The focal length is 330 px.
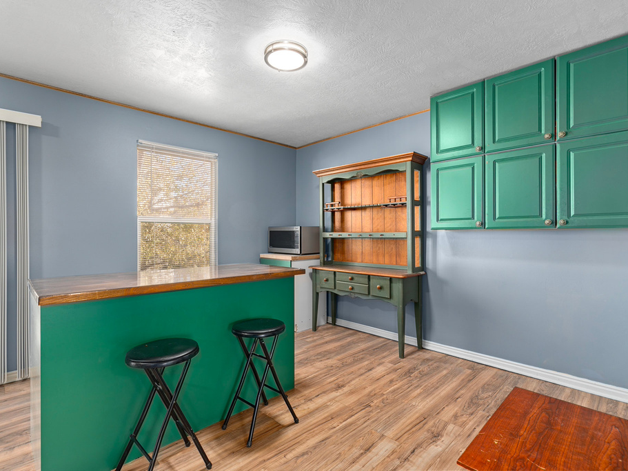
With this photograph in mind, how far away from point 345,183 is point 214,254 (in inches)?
74.4

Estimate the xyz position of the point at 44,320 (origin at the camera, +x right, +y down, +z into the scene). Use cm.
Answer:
(-127, 40, 154)

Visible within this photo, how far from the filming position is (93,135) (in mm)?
3112

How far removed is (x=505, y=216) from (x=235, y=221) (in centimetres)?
299

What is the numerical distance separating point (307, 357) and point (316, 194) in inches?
90.1

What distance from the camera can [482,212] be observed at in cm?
287

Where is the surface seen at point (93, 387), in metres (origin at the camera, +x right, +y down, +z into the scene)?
(-1.14, 0.78, 1.69)

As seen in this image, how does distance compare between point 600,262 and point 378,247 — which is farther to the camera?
point 378,247

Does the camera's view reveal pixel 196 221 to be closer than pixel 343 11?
No

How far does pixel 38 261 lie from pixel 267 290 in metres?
2.08

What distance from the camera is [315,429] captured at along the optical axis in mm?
2078

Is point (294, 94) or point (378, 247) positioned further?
point (378, 247)

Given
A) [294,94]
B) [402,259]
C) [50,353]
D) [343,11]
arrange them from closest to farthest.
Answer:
[50,353]
[343,11]
[294,94]
[402,259]

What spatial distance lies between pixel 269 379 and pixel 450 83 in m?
2.90

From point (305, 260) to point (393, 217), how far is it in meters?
1.21

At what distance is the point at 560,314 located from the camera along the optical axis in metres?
2.67

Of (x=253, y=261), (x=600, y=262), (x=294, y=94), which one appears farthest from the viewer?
(x=253, y=261)

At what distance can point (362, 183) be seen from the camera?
413 centimetres

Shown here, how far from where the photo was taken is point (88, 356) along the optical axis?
1.67 metres

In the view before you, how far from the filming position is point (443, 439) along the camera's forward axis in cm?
199

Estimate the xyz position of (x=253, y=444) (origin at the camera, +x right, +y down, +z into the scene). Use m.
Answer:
(-0.36, 1.23, 1.94)

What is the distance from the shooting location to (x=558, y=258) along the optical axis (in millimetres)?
2672

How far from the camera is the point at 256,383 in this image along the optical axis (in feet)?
7.89
